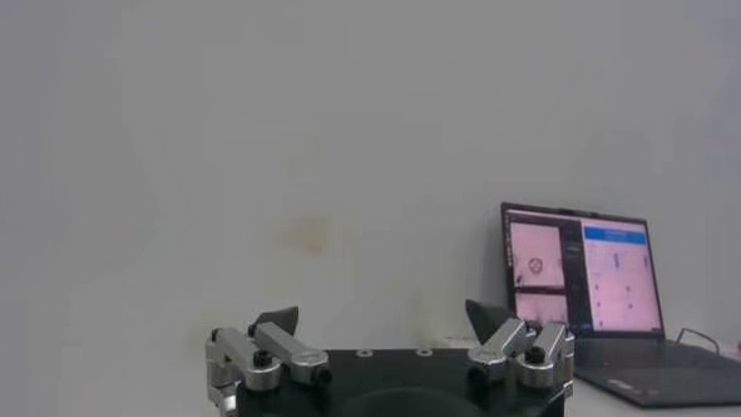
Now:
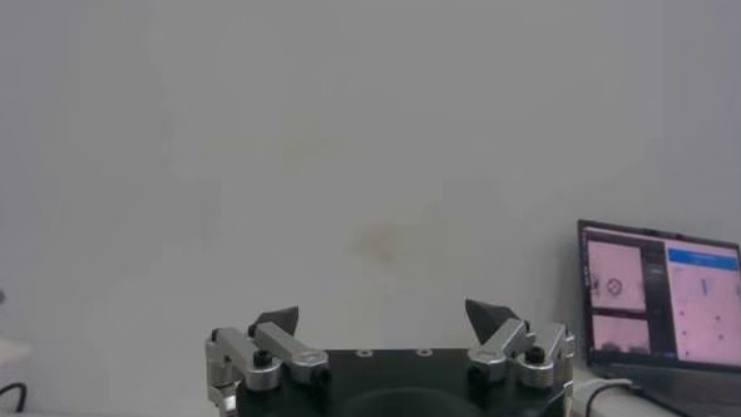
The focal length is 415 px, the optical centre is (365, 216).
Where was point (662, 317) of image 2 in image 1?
[579, 291]
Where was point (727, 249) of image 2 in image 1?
[636, 224]
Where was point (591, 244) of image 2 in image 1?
[513, 226]
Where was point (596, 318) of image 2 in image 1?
[519, 296]
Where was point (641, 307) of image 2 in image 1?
[560, 283]
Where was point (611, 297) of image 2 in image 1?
[532, 275]
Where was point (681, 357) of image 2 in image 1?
[596, 327]
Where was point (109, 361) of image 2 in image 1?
[16, 376]
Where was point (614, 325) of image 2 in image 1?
[536, 302]
